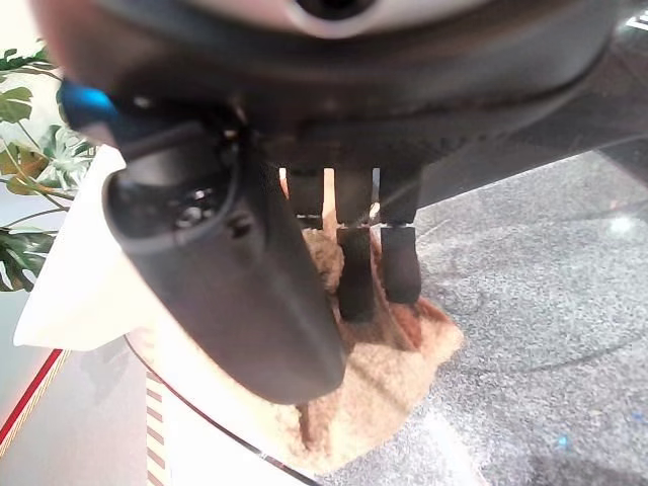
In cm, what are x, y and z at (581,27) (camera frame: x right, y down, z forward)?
(3.6, -3.1, 4.2)

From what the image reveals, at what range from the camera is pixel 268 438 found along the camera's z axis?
94mm

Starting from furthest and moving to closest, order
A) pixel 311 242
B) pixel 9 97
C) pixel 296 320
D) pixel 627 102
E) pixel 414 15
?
pixel 9 97 → pixel 627 102 → pixel 311 242 → pixel 296 320 → pixel 414 15

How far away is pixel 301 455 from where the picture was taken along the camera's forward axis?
3.88 inches

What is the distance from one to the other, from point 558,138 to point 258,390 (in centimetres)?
20.4

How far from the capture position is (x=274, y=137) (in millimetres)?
58

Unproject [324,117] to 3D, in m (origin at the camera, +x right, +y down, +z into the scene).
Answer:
(0.000, -0.024, 0.055)

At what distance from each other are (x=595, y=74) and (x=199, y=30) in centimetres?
19.8

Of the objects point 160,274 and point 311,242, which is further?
point 311,242

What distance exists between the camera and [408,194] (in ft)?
0.312

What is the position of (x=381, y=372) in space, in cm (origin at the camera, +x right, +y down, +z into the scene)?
(1.9, 3.9, 9.8)

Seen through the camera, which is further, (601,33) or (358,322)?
(358,322)

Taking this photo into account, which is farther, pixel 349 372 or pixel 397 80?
pixel 349 372

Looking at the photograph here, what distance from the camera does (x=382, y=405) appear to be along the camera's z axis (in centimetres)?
9.9

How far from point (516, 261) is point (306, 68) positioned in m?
0.497

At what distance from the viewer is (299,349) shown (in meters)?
0.066

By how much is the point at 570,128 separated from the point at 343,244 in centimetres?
16.2

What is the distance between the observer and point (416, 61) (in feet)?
0.151

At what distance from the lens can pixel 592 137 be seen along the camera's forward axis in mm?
172

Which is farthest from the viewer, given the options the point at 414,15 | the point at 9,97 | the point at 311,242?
the point at 9,97

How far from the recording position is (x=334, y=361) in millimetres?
74

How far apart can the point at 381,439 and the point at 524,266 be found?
437mm

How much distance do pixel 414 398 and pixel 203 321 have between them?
0.077 meters
